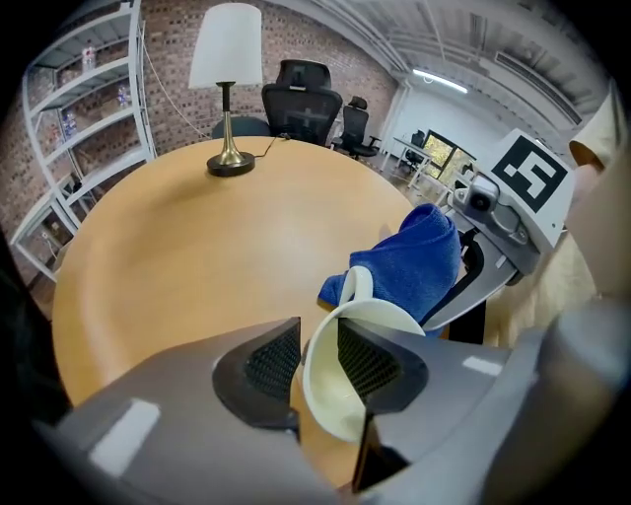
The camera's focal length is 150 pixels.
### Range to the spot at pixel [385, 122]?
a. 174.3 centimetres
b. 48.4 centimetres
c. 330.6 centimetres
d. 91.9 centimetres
c.

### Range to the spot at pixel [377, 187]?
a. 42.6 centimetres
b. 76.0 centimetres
a.

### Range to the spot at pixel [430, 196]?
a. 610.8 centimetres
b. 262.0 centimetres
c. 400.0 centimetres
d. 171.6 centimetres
b.

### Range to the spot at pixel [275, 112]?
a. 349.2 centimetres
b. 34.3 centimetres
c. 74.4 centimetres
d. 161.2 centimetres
c.

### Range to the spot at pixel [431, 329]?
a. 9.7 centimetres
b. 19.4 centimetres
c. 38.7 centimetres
a.

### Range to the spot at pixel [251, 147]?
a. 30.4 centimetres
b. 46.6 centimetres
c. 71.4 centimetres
b.

